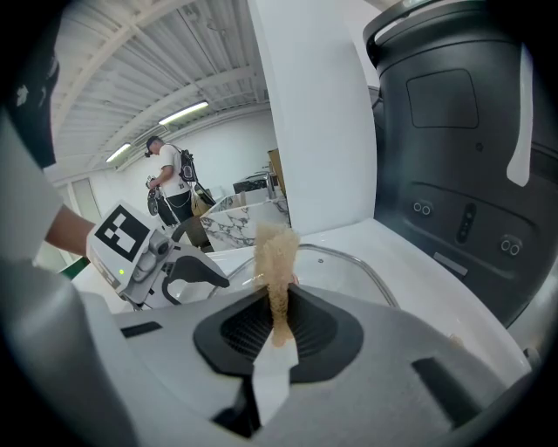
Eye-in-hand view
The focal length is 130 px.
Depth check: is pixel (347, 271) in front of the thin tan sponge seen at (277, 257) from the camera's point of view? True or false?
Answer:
false
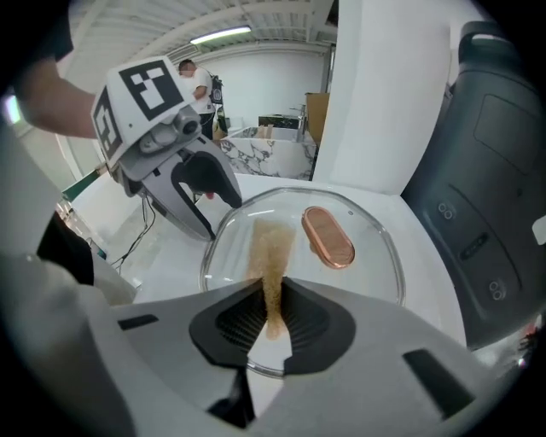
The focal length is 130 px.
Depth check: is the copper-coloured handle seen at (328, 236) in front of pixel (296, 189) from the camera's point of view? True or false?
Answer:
true
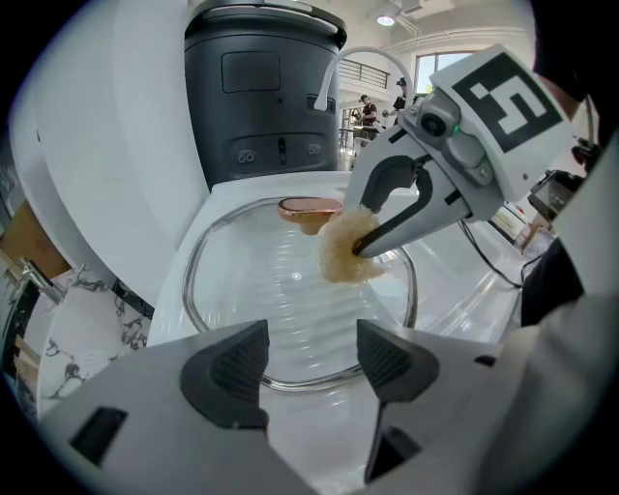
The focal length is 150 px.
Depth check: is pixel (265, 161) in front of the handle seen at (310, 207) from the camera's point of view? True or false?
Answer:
false
